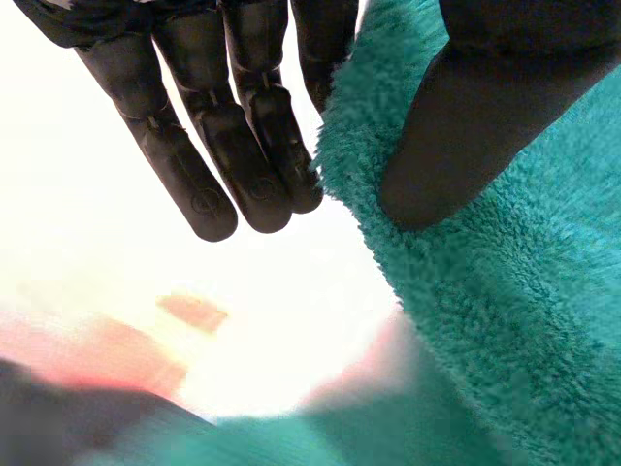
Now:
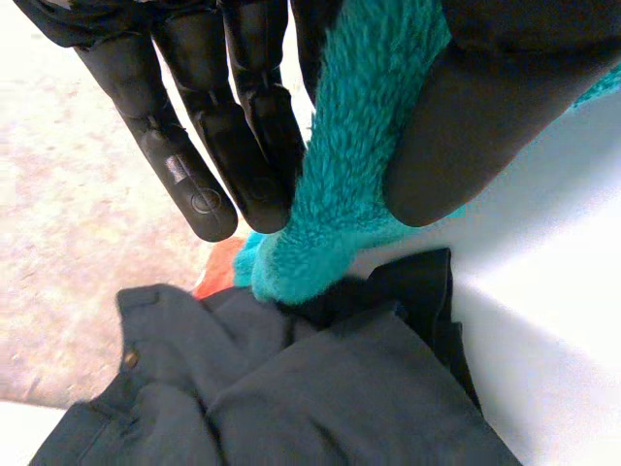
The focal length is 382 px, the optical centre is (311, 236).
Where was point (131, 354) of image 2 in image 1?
out of view
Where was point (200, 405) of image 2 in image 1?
out of view
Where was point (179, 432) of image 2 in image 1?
out of view
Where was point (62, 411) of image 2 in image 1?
out of view
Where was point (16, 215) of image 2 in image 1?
out of view
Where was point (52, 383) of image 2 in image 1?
out of view
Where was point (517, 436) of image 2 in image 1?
out of view
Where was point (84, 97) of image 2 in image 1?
[15, 130]
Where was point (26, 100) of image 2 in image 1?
out of view
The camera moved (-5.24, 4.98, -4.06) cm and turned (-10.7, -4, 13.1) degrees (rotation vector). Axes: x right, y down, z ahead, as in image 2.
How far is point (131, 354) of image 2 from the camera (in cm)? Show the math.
Match in image 1: out of view, so can't triangulate
Estimated depth ≈ 42.3 cm
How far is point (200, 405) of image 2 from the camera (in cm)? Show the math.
Match in image 1: out of view, so can't triangulate
Estimated depth ≈ 28.1 cm
